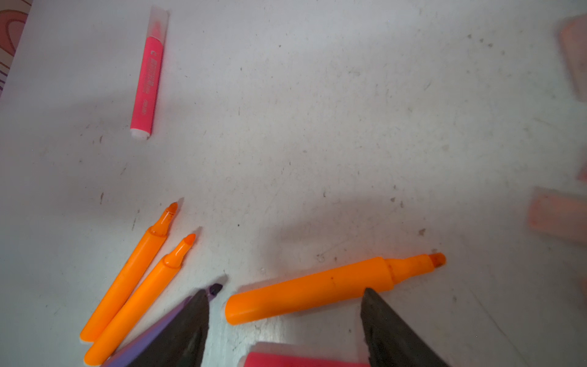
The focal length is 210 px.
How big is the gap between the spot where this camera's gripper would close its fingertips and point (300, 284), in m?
0.022

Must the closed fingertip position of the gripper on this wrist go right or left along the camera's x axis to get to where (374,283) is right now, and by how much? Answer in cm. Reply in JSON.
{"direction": "right", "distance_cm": 4.5}

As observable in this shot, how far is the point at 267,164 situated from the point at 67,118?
0.943ft

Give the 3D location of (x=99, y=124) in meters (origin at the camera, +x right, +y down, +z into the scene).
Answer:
(-0.205, -0.061, 0.230)

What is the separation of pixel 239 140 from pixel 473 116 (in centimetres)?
14.7

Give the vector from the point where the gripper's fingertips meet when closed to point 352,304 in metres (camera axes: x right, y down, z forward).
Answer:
(0.038, 0.012, 0.019)

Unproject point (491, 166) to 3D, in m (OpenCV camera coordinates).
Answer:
(0.107, -0.008, 0.105)

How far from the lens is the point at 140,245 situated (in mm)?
156

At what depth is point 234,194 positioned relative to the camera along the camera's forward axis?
153 mm

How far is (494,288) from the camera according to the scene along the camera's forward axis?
96mm

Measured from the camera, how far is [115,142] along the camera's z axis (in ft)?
0.702

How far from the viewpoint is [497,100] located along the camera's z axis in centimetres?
11.0

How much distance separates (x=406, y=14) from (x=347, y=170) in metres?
0.107

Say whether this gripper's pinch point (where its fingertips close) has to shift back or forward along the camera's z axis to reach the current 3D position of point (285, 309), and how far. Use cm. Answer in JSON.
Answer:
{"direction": "forward", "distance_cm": 2.0}

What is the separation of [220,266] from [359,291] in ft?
0.304

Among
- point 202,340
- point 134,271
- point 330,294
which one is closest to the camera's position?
point 202,340

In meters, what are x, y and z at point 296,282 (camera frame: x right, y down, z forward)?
(0.008, 0.053, 0.117)

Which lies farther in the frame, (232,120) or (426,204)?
(232,120)

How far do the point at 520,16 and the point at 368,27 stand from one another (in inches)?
3.15

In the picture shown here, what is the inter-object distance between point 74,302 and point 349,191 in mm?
257

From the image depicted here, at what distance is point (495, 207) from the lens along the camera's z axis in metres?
0.102

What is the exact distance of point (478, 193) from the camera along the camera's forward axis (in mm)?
105

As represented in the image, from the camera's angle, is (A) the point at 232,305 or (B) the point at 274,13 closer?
(A) the point at 232,305

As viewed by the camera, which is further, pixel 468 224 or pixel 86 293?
pixel 86 293

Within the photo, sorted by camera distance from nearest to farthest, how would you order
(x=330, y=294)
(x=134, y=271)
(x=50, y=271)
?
1. (x=330, y=294)
2. (x=134, y=271)
3. (x=50, y=271)

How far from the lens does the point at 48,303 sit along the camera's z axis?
0.650 feet

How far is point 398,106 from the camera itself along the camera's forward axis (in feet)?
0.415
